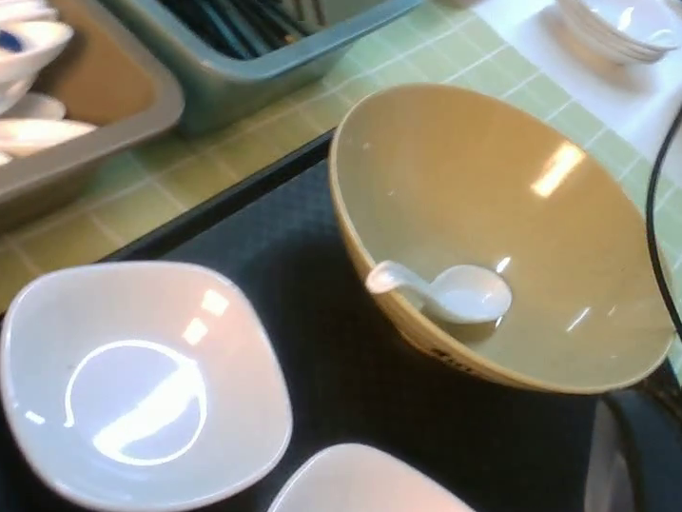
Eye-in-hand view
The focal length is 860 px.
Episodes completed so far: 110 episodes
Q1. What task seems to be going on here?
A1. Sorting or clearing tableware

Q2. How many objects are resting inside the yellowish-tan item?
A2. There is one object inside it.

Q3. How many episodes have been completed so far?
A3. 110 episodes

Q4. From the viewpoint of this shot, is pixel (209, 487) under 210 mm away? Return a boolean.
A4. false

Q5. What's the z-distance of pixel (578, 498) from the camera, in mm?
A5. 484 mm

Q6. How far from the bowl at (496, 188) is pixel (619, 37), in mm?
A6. 348 mm

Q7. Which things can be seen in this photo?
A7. Bowls, white spoons, a black tray, plastic bins and a tiled counter

